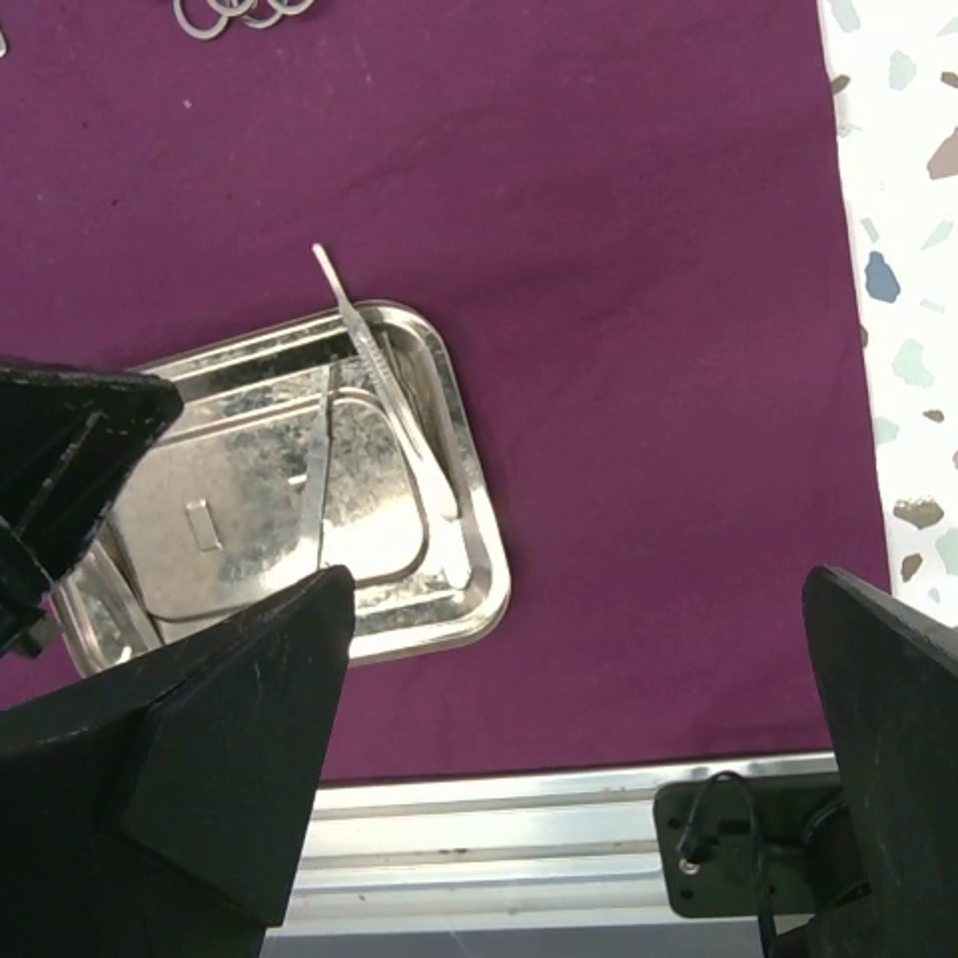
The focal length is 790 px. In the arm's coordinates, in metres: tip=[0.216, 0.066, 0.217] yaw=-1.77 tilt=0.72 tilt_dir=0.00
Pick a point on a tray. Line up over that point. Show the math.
Tray: at (202, 537)
Going straight down, the gripper lands at: (662, 452)
Offset right in the picture ≈ -0.230 m
Offset up in the picture ≈ -0.048 m
Picture right, in the arm's axes = (cos(yaw), sin(yaw)) = (cos(-1.77), sin(-1.77)) = (-0.198, -0.980)
Picture up, in the arm's axes = (-sin(yaw), cos(yaw)) = (0.980, -0.198)
Move = offset right × picture right + offset up × picture up = -0.230 × (-0.198, -0.980) + (-0.048) × (0.980, -0.198) = (-0.001, 0.235) m
Target = tip + move = (0.216, 0.066) + (-0.001, 0.235) = (0.215, 0.301) m
Distance to move = √((-0.001)² + 0.235²) = 0.235 m
Lined up to begin with (within 0.02 m)? 0.235 ≥ 0.02, so no
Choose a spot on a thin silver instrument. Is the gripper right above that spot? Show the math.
Thin silver instrument: at (434, 483)
Going straight down, the gripper lands at: (662, 452)
Offset right in the picture ≈ -0.106 m
Offset up in the picture ≈ -0.017 m
Picture right, in the arm's axes = (cos(yaw), sin(yaw)) = (cos(-1.77), sin(-1.77)) = (-0.198, -0.980)
Picture up, in the arm's axes = (-sin(yaw), cos(yaw)) = (0.980, -0.198)
Move = offset right × picture right + offset up × picture up = -0.106 × (-0.198, -0.980) + (-0.017) × (0.980, -0.198) = (0.004, 0.107) m
Target = tip + move = (0.216, 0.066) + (0.004, 0.107) = (0.220, 0.173) m
Distance to move = √(0.004² + 0.107²) = 0.107 m
Lined up (within 0.02 m)? 0.107 ≥ 0.02, so no
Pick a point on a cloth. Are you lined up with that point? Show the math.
Cloth: at (593, 184)
Going straight down, the gripper lands at: (662, 452)
Offset right in the picture ≈ -0.031 m
Offset up in the picture ≈ 0.113 m
Picture right, in the arm's axes = (cos(yaw), sin(yaw)) = (cos(-1.77), sin(-1.77)) = (-0.198, -0.980)
Picture up, in the arm's axes = (-sin(yaw), cos(yaw)) = (0.980, -0.198)
Move = offset right × picture right + offset up × picture up = -0.031 × (-0.198, -0.980) + 0.113 × (0.980, -0.198) = (0.117, 0.008) m
Target = tip + move = (0.216, 0.066) + (0.117, 0.008) = (0.333, 0.074) m
Distance to move = √(0.117² + 0.008²) = 0.117 m
Lined up (within 0.02 m)? 0.117 ≥ 0.02, so no
